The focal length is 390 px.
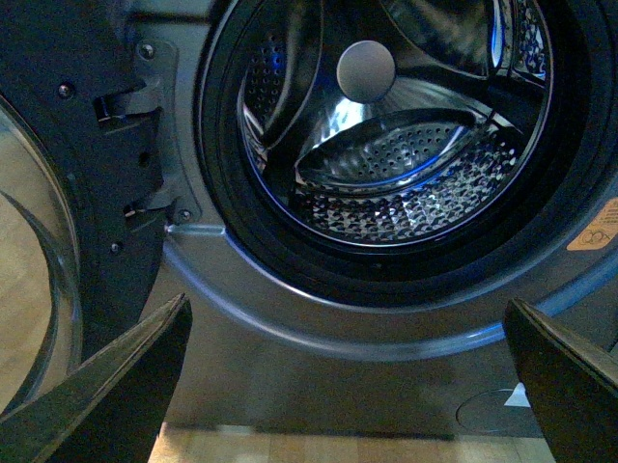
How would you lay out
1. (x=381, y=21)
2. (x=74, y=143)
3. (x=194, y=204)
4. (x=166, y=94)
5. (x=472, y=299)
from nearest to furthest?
(x=74, y=143), (x=166, y=94), (x=194, y=204), (x=472, y=299), (x=381, y=21)

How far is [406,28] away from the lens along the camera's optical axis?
0.684m

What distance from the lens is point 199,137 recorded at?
13.22 inches

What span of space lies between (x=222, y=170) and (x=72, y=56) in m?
0.144

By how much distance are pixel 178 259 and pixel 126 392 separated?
342 mm

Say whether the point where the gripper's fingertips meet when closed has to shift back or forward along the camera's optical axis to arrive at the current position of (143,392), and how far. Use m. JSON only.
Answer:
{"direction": "back", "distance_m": 0.026}

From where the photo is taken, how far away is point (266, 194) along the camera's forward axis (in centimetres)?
43.4

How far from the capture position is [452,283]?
0.440 metres

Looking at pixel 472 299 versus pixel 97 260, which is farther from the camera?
pixel 472 299

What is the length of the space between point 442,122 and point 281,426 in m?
0.634

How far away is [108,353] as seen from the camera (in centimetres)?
7.3

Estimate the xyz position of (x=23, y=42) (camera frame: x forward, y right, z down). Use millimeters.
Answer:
(211, -157, -107)

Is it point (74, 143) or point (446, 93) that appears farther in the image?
point (446, 93)

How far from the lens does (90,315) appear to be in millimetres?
293

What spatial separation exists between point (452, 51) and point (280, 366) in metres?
0.629

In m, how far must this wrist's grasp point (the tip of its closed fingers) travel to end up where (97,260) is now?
0.249

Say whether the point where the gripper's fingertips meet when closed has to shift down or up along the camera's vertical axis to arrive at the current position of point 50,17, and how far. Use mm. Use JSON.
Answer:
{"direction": "up", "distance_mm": 145}

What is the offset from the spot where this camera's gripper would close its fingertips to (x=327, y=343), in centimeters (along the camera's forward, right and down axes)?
(36.8, 1.3, 11.2)

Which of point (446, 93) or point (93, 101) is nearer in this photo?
point (93, 101)

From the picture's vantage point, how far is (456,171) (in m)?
0.745

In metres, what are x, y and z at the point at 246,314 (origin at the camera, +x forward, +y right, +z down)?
(0.446, -0.071, 0.090)

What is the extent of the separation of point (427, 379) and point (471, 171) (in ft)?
1.372

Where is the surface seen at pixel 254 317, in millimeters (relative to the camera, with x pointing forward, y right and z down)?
(449, -63, 94)

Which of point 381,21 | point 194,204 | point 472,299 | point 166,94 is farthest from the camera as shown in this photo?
point 381,21

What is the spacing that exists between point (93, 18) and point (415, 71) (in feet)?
2.018

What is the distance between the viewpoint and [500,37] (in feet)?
2.189

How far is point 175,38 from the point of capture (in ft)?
0.957
